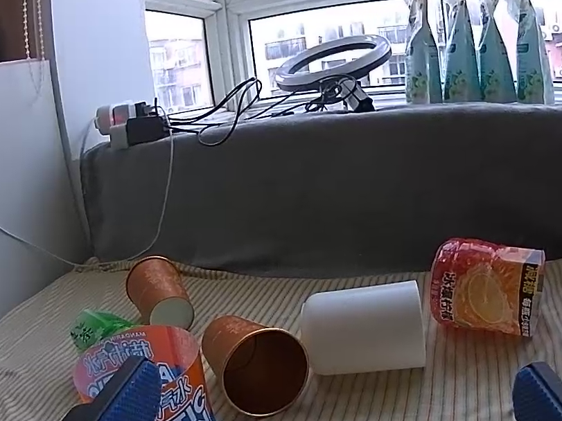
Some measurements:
Input: Is the list [the white cylindrical cup at [352, 330], the red-orange packaged jar] already sorted by image x from smallest to largest, with x growing rightward?
Output: yes
Input: If I want a cropped picture showing the red-orange packaged jar without the white cylindrical cup at [352, 330], should I cut from the right or left side?
Output: left
